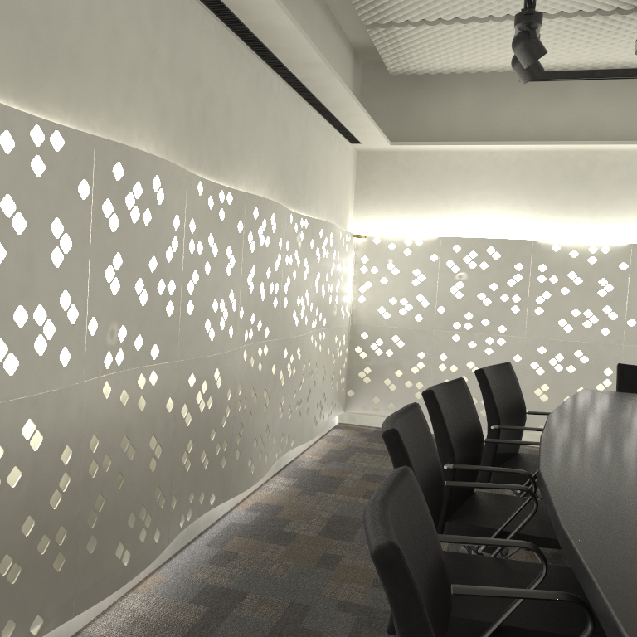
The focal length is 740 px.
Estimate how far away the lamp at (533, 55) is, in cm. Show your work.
Edges: (527, 32), (525, 83)
Actual span ≈ 20.3 cm
Apparent span = √((527 − 525)² + (83 − 32)²) = 51 px
Depth = focal length × actual span / apparent span = 740 × 20.3 / 51 = 294.5 cm
